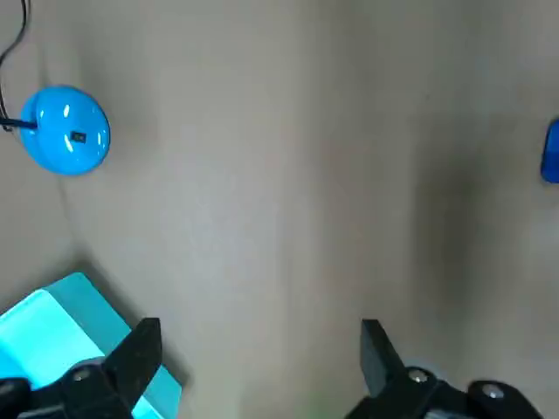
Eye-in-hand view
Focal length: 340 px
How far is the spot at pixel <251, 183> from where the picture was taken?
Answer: 0.579 metres
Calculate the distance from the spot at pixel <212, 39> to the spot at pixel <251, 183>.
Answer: 0.236 metres
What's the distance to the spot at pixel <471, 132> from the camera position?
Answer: 0.567 metres
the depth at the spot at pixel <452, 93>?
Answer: 0.554 metres
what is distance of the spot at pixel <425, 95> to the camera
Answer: 0.554 metres
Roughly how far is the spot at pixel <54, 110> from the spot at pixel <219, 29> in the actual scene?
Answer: 0.287 metres
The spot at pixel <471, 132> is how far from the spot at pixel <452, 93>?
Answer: 0.072 metres
